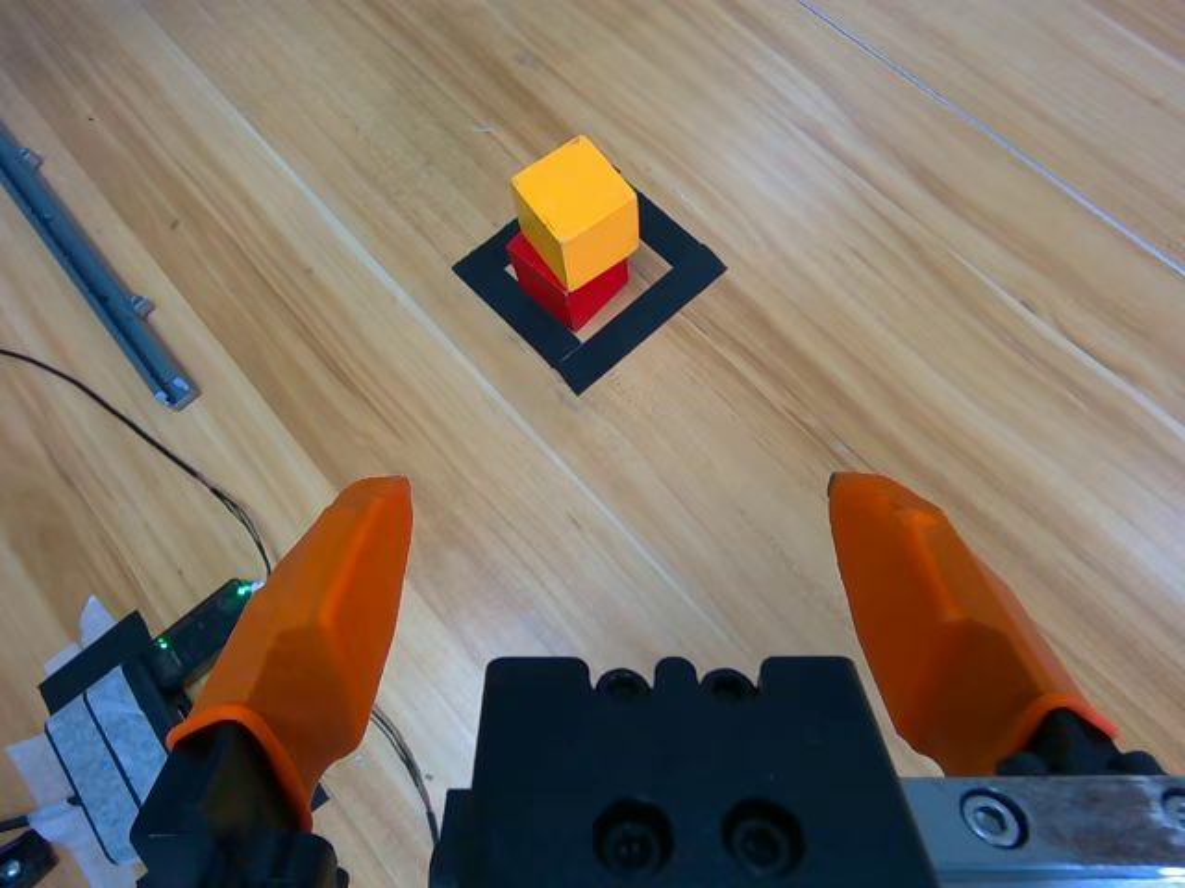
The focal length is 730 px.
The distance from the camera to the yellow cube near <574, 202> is 29.8 centimetres.
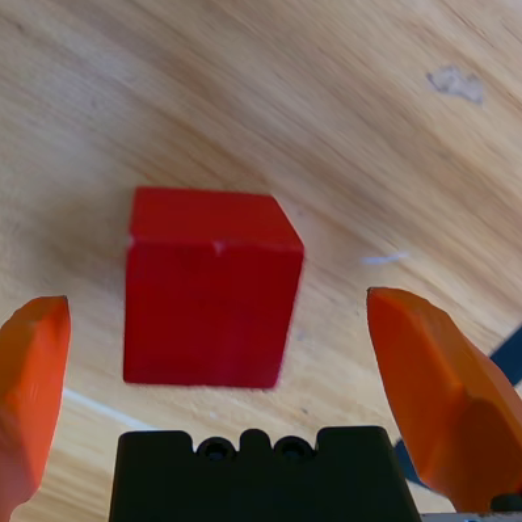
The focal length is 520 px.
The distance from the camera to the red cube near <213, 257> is 11.1 centimetres.
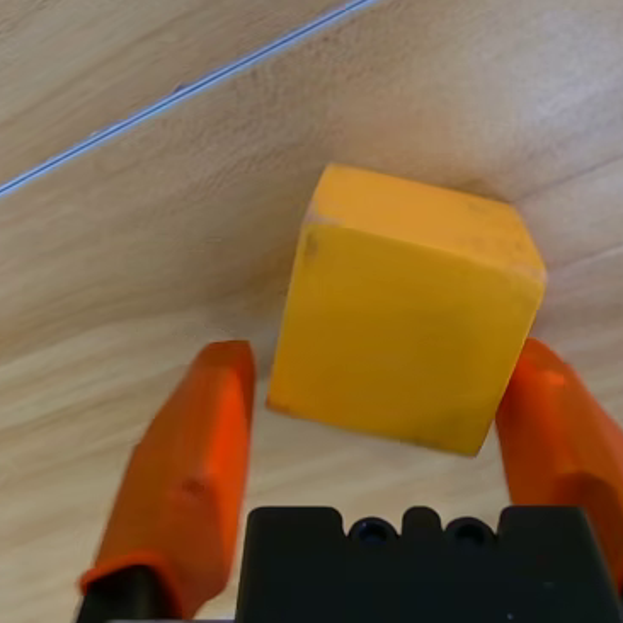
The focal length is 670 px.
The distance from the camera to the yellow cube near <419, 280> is 10.8 centimetres.
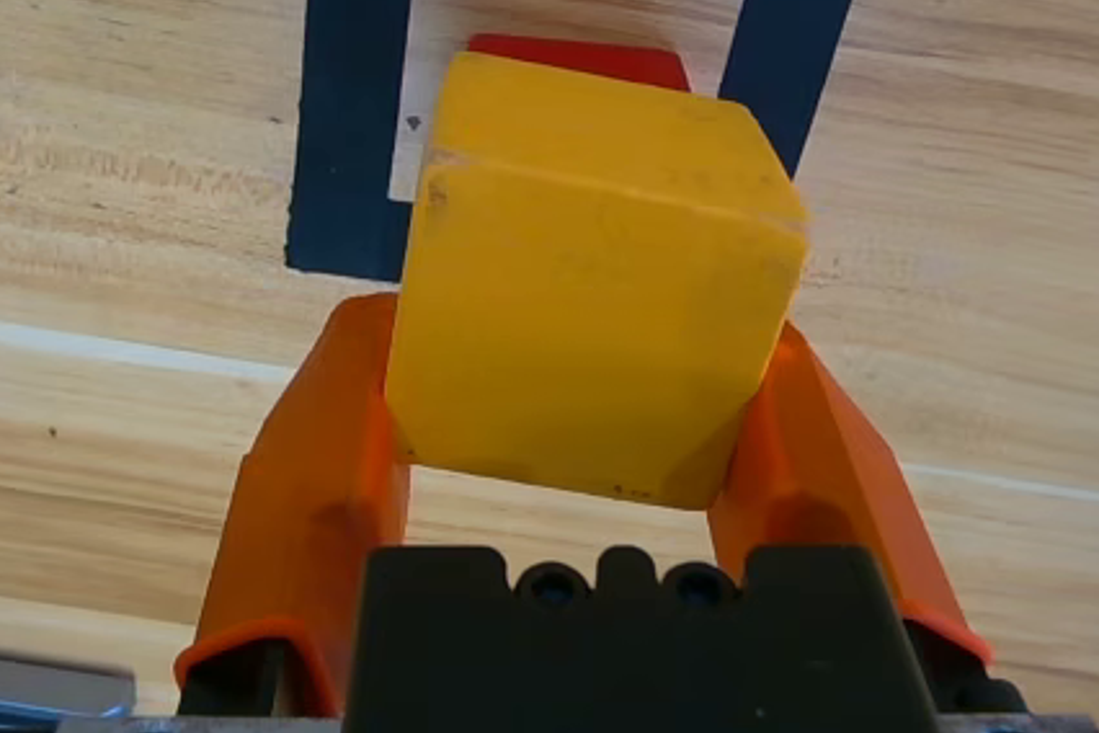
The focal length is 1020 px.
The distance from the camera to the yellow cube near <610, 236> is 10.9 centimetres.
